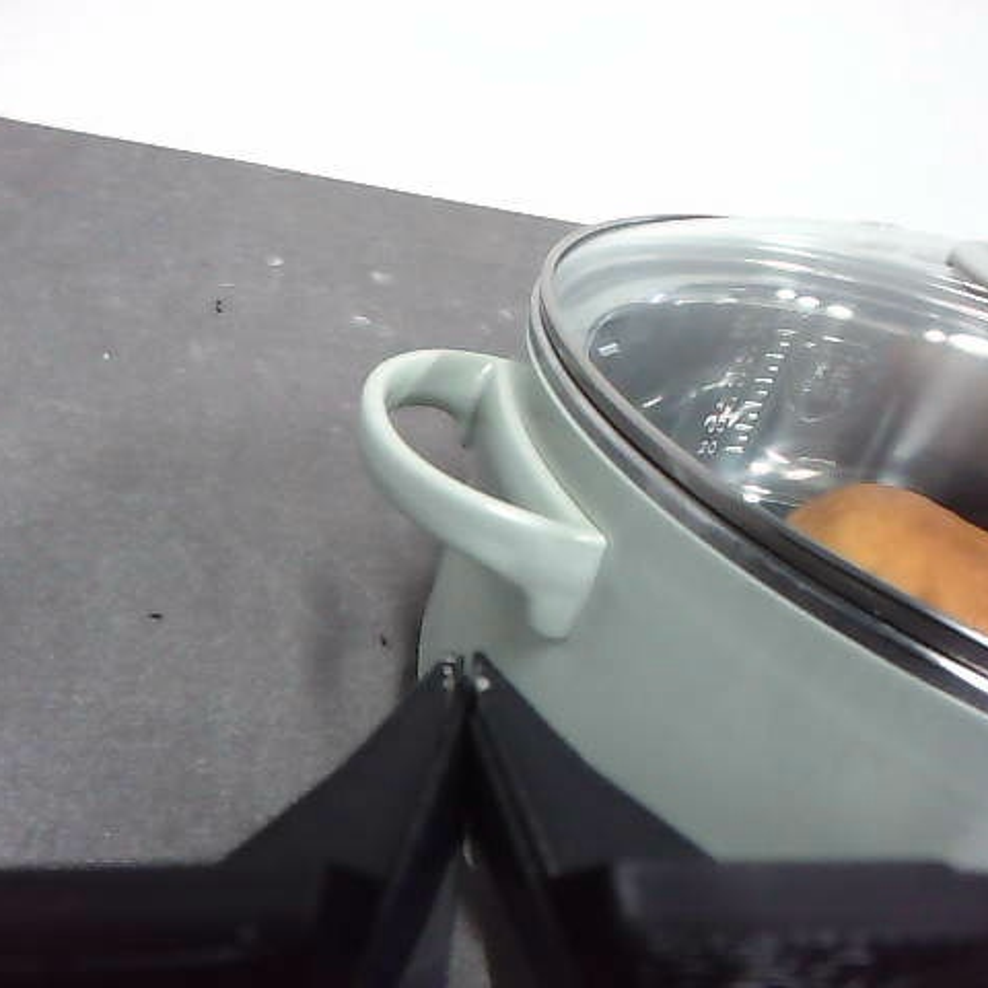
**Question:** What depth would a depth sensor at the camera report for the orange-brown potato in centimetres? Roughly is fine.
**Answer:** Its depth is about 24 centimeters.

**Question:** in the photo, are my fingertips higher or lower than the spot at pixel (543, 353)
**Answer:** In the photo, the fingertips appear lower than the spot at pixel (543, 353).

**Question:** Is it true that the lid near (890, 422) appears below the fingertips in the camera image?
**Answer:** No.

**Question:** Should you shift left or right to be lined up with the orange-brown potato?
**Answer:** Should be right.

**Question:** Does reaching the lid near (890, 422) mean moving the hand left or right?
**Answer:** It's right for the lid near (890, 422).

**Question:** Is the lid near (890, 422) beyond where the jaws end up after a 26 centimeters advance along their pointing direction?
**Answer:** no

